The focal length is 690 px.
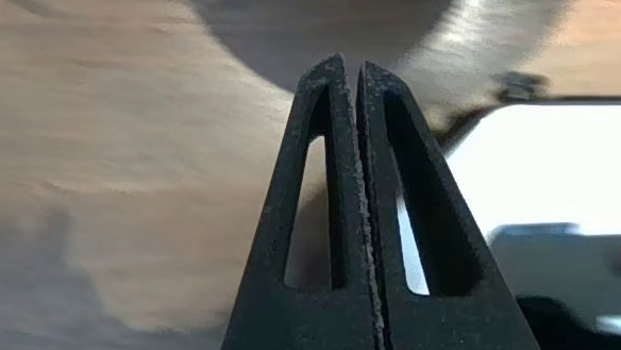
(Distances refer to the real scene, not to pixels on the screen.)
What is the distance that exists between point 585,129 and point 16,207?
0.56 m

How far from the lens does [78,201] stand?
2.417ft

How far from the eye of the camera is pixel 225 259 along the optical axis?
768mm

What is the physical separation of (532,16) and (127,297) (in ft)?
1.81

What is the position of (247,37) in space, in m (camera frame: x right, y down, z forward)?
(-0.069, -0.151, 0.749)

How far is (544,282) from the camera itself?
0.56 m

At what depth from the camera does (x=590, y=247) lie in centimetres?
56.0

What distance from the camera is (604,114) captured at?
0.56m

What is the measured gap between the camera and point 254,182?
756mm

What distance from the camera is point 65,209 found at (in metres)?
0.74

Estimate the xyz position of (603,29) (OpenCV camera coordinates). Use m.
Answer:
(0.345, -0.172, 0.807)

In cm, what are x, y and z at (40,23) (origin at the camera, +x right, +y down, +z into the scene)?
(-27.5, -15.4, 69.0)

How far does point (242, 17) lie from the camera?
739mm

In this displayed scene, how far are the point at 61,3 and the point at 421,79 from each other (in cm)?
39.6

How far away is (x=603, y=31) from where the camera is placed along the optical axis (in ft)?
2.65

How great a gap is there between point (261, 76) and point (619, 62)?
1.391ft

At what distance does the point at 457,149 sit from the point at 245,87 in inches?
11.68
